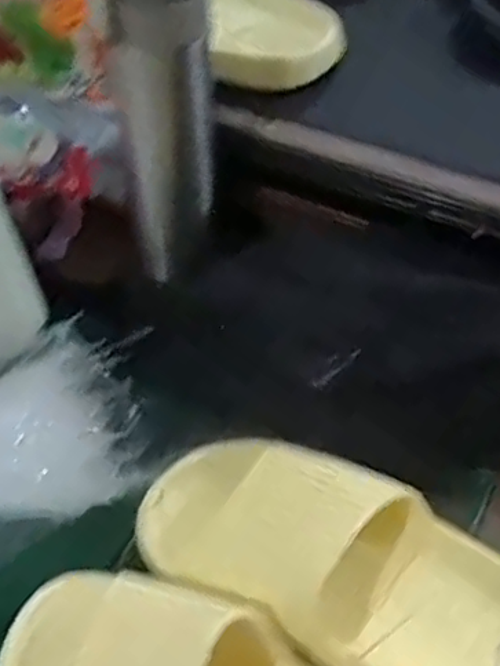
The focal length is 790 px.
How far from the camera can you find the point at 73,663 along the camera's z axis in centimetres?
37.9

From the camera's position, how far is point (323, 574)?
403mm

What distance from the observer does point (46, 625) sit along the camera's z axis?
390 mm

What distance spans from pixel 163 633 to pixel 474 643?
0.153 metres

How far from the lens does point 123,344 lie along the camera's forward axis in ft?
1.577

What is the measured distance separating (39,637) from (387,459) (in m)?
0.202

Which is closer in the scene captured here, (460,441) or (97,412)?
(460,441)

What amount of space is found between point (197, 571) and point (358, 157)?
275 mm

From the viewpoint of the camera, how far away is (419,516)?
1.393ft

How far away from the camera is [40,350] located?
50.7 cm

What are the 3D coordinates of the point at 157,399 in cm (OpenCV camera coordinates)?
(-5.4, 3.9, 46.5)

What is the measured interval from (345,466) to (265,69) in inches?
10.79

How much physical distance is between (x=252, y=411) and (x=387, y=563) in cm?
11.0

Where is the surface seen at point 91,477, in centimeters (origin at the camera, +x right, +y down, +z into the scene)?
(-9.1, 8.3, 45.5)

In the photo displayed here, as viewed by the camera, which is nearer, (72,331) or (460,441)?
(460,441)

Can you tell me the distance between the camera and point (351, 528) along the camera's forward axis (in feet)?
1.351

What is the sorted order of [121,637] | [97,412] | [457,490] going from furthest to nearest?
1. [97,412]
2. [457,490]
3. [121,637]

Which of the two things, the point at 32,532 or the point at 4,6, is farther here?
the point at 4,6

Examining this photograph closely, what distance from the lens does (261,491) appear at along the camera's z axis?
0.430 m

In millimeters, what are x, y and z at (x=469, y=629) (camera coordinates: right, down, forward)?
(108, 147, 389)

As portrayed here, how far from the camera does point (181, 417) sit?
1.500 ft

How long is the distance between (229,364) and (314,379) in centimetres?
5.0

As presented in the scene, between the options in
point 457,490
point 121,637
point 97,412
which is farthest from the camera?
point 97,412
